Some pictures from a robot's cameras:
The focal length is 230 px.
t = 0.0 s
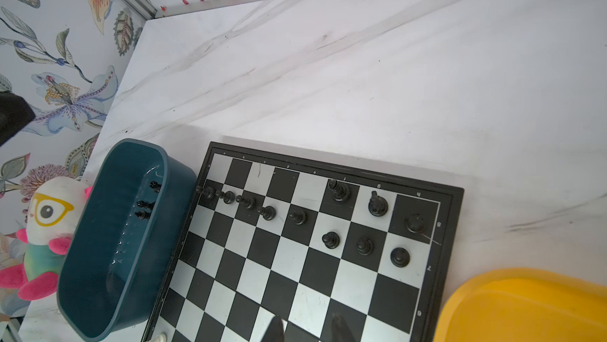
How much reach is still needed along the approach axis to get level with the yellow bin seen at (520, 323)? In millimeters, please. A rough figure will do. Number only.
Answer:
53
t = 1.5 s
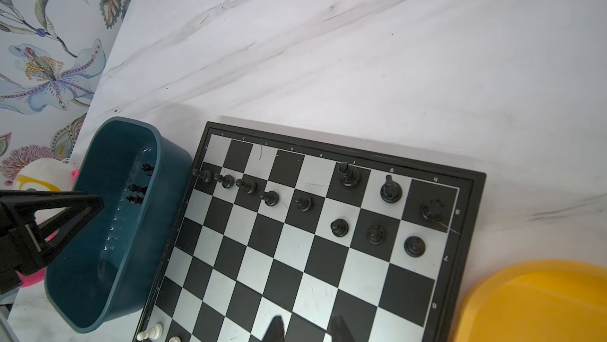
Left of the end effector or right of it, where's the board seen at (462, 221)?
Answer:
right
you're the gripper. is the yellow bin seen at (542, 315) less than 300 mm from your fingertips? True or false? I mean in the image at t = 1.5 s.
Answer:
True.
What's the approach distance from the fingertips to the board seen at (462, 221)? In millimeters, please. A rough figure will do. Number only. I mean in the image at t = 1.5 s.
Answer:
92
